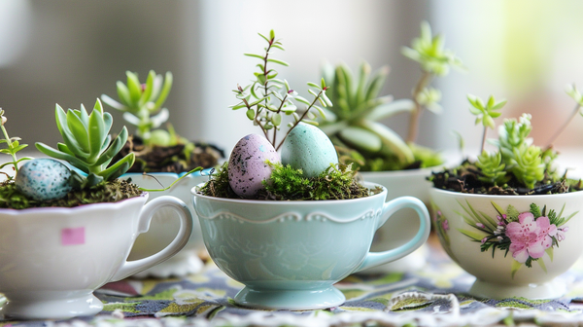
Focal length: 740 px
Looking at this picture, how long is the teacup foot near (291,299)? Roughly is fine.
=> roughly 0.06 metres
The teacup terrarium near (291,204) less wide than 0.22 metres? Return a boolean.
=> true
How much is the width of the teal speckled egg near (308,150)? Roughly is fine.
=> roughly 0.03 metres
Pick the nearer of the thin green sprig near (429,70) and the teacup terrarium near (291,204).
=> the teacup terrarium
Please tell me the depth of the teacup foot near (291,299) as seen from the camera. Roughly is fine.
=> roughly 0.38 metres
